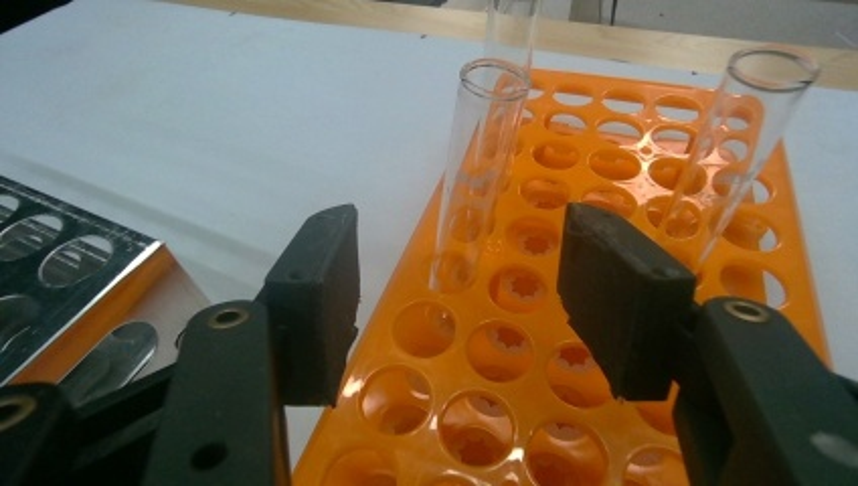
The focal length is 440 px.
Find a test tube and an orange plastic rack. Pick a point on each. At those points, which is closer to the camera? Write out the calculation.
Test tube: at (769, 75), depth ≈ 8.8 cm
Orange plastic rack: at (478, 406), depth ≈ 11.8 cm
Compare the depths: 8.8 < 11.8
Closer: test tube
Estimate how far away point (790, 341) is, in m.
0.06
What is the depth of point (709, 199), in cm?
11.0
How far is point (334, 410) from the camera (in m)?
0.12
